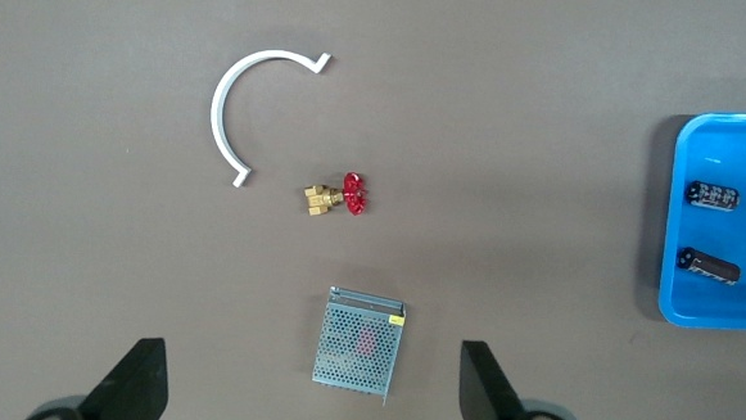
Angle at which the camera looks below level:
79 deg
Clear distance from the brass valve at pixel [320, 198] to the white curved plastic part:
7.0 cm
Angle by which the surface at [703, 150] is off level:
0 deg
